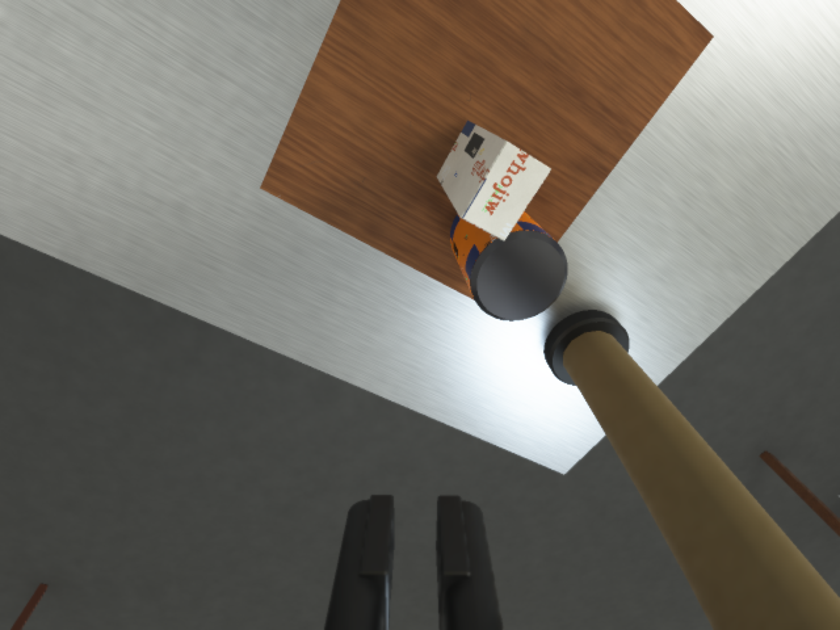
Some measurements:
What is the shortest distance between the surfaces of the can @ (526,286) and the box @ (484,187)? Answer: 0.5 centimetres
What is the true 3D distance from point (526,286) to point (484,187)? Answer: 8.9 centimetres
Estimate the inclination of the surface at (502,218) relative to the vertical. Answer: 90 degrees
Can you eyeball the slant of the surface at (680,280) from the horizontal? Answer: 0 degrees
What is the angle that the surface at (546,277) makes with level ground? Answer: 0 degrees
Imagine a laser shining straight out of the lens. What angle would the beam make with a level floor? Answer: 60 degrees
